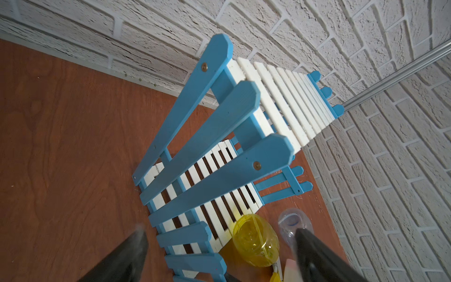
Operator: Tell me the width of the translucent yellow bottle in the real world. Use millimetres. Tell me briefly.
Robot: For the translucent yellow bottle, the width is 88 mm.
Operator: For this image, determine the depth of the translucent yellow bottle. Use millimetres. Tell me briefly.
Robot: The camera sees the translucent yellow bottle at a depth of 332 mm.
